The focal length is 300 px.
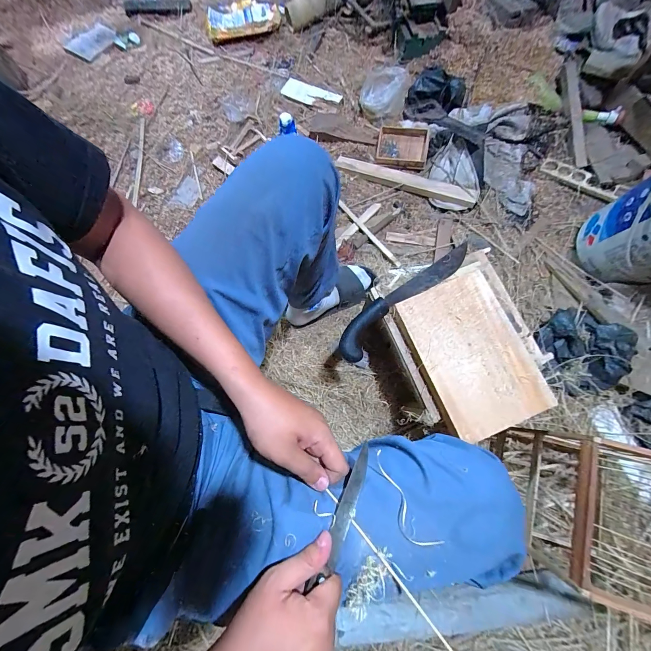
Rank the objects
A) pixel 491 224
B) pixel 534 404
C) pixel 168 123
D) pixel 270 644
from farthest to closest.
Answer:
pixel 168 123 → pixel 491 224 → pixel 534 404 → pixel 270 644

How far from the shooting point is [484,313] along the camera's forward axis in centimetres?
59.8

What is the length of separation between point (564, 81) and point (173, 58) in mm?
1397

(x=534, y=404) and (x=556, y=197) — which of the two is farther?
(x=556, y=197)

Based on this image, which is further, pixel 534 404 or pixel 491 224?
pixel 491 224

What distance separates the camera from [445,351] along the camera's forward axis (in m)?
0.58

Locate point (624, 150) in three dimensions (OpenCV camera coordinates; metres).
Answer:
(0.991, -0.579, 1.011)

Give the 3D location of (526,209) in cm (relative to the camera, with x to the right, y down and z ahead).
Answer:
(64.4, -37.2, 97.6)

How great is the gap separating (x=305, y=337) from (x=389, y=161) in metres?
0.63

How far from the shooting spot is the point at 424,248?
941 millimetres

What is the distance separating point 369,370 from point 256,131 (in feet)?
2.86

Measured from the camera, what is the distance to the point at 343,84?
3.564 ft

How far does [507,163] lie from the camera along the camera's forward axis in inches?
38.75

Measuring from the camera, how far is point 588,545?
43.3 centimetres

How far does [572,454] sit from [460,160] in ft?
2.86

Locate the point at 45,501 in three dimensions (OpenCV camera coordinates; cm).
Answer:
(-14.1, 8.9, 15.4)

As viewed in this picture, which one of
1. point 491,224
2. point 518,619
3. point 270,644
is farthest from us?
point 491,224

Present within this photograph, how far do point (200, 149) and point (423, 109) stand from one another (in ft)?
2.45

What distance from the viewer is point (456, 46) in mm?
1043

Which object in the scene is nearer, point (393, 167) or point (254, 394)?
point (254, 394)

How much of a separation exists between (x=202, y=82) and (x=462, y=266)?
3.742ft

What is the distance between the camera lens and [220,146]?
1.00 m

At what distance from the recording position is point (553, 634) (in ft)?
2.12
